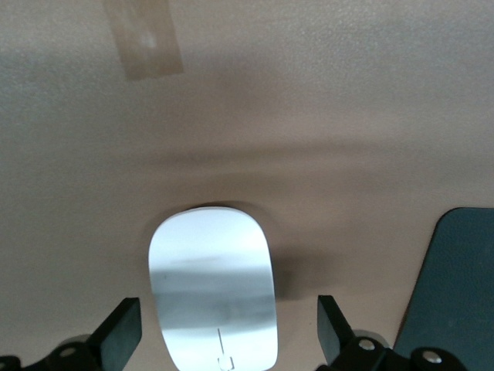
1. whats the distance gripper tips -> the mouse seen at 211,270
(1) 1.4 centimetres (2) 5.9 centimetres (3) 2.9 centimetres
(3)
